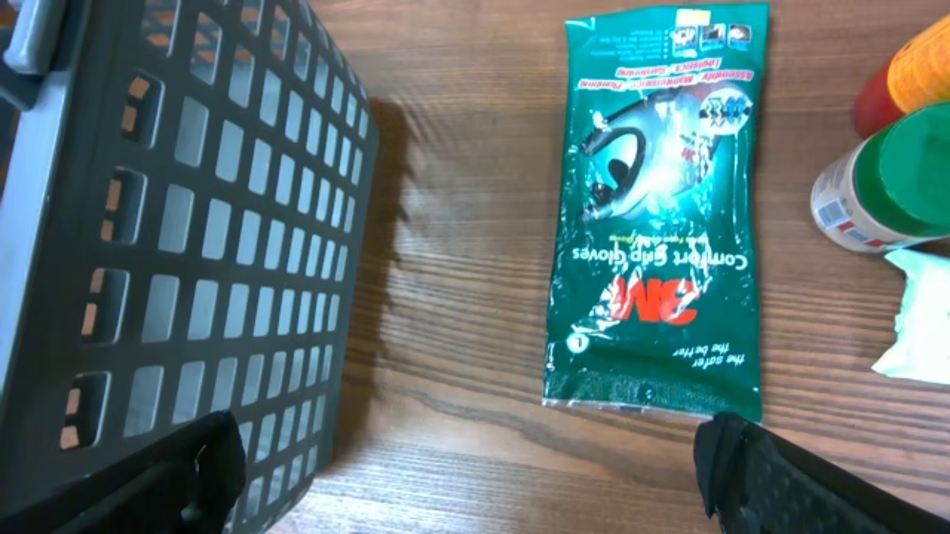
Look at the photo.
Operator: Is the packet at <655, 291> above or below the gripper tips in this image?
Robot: Above
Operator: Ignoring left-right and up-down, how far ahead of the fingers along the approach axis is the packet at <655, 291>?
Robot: 0.220 meters
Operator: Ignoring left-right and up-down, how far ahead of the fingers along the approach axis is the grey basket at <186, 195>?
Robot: 0.118 meters
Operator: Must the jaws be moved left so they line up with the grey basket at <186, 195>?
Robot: Yes
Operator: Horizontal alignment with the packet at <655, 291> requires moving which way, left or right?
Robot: Right
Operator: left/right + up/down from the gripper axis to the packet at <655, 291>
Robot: Right: 0.123 meters / down: 0.088 meters
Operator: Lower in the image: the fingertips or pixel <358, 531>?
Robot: Pixel <358, 531>
